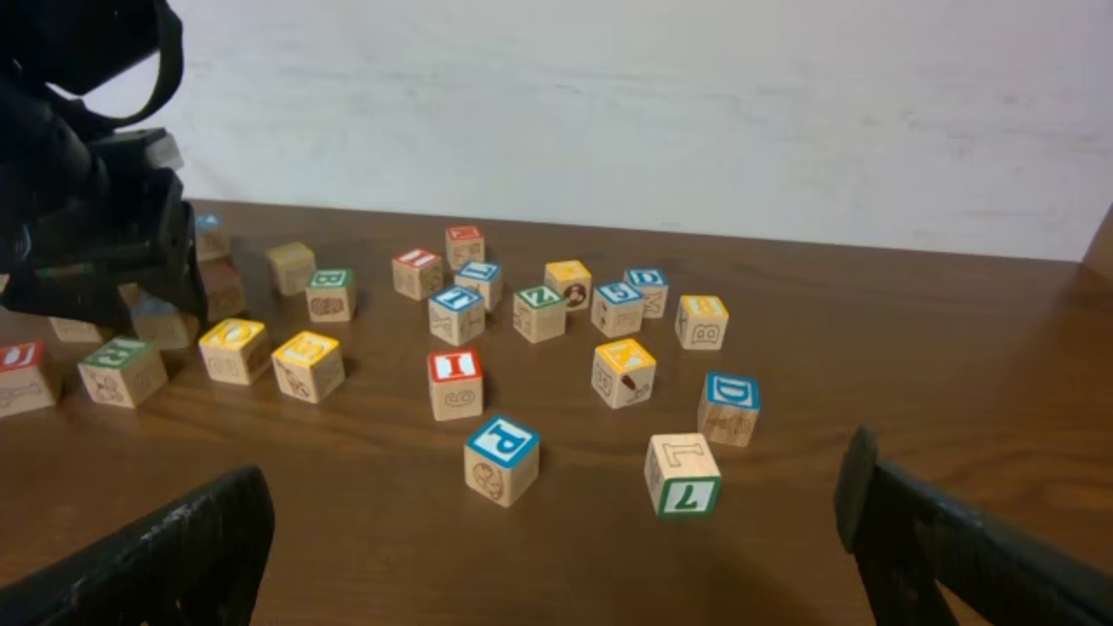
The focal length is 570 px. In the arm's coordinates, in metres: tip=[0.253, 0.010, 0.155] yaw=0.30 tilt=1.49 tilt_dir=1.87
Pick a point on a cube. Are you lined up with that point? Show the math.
Cube: at (505, 446)
Spot straight below the gripper: below the image
Offset right in the image ≈ -0.020 m
Offset up in the image ≈ 0.154 m
Image right, in the arm's axes = (cos(yaw), sin(yaw)) = (cos(0.30), sin(0.30)) = (0.955, 0.296)
Image up, in the arm's axes = (-sin(yaw), cos(yaw)) = (-0.296, 0.955)
Move = offset right · image right + offset up · image up = -0.020 · (0.955, 0.296) + 0.154 · (-0.296, 0.955) = (-0.065, 0.141) m
New position = tip + move = (0.253, 0.010) + (-0.065, 0.141) = (0.188, 0.151) m
Distance to move = √((-0.065)² + 0.141²) = 0.155 m
Lined up (within 0.02 m)? 0.155 ≥ 0.02, so no
